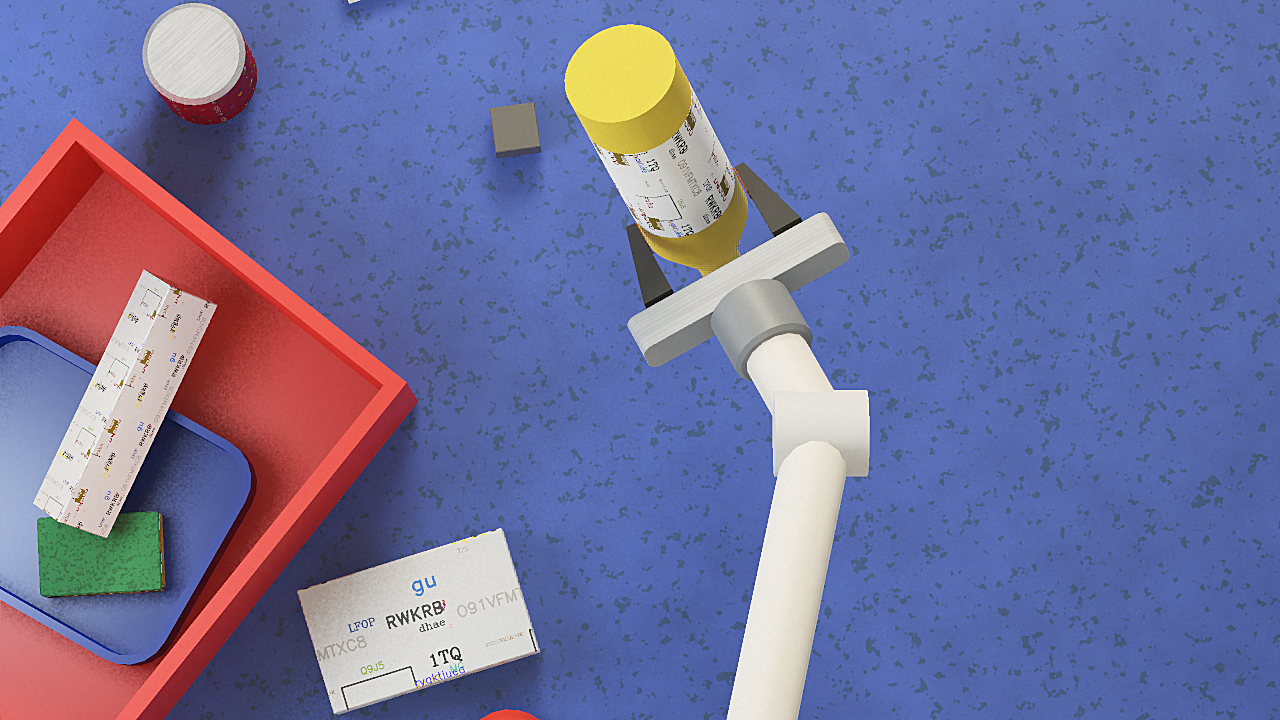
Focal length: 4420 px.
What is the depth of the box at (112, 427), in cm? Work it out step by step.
True size ≈ 19.0 cm
Opposite edges: (67, 524), (181, 285)
Size in pixels = √((181 - 67)² + (524 - 285)²) = 265 px
Distance from the camera = focal length × true size / size in pixels = 4420 × 19.0 / 265 = 316.9 cm
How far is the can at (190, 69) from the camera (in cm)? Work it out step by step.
True size ≈ 7.2 cm
Opposite edges: (158, 91), (242, 35)
Size in pixels = √((242 - 158)² + (91 - 35)²) = 101 px
Distance from the camera = focal length × true size / size in pixels = 4420 × 7.2 / 101 = 315.1 cm
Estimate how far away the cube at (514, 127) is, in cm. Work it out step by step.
True size ≈ 3.8 cm
Opposite edges: (511, 105), (518, 155)
Size in pixels = √((518 - 511)² + (155 - 105)²) = 50 px
Distance from the camera = focal length × true size / size in pixels = 4420 × 3.8 / 50 = 335.9 cm
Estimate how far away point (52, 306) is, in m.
3.26
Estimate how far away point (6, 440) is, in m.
3.25
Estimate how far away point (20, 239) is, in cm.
317.6
